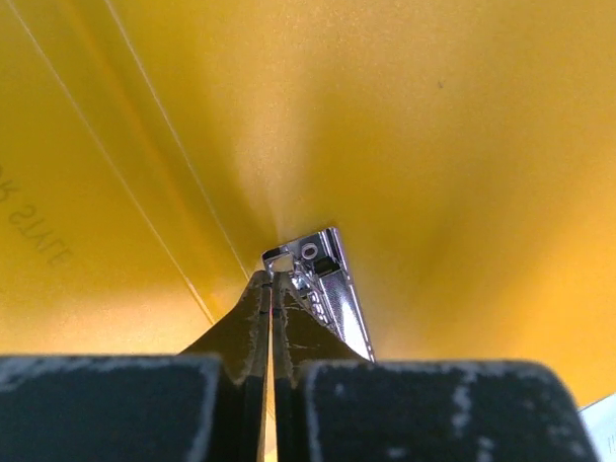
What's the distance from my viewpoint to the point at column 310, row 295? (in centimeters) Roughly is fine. ~17 centimeters.
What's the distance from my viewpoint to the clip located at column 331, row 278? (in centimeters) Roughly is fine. ~17 centimeters.
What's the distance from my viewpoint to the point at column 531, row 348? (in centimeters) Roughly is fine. ~26 centimeters.
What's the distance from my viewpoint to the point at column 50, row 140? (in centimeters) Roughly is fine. ~11 centimeters.
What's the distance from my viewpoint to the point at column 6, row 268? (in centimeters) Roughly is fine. ~12 centimeters.
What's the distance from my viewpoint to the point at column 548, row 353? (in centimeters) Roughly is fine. ~27 centimeters.
